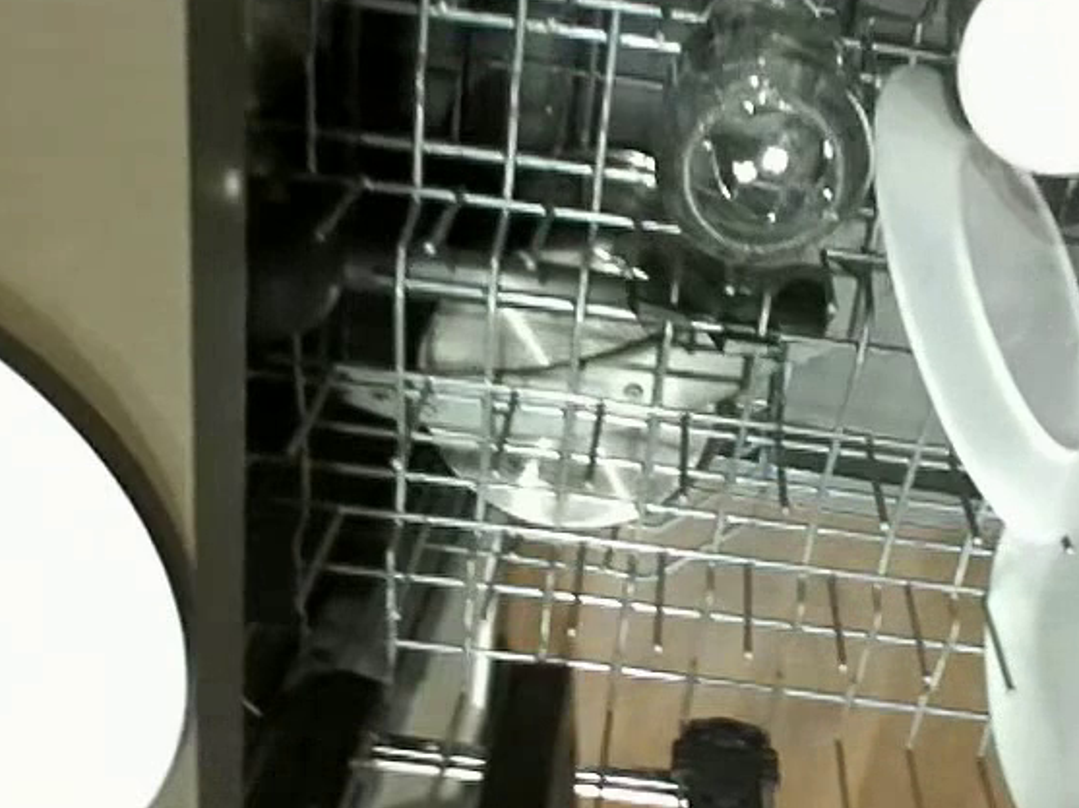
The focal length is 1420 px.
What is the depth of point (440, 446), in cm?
74.3
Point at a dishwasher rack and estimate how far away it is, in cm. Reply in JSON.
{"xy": [491, 0], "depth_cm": 61.8}
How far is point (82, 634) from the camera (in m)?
0.386
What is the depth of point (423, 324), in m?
0.686
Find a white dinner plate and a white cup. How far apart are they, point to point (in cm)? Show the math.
White dinner plate: at (973, 243), depth ≈ 51.6 cm
White cup: at (1068, 16), depth ≈ 50.2 cm
Gap in the image plane ≈ 8.3 cm
Depth gap = 51.6 - 50.2 = 1.4 cm
Distance = √(gap in the image plane² + depth gap²) = √(8.3² + 1.4²) = 8.4 cm
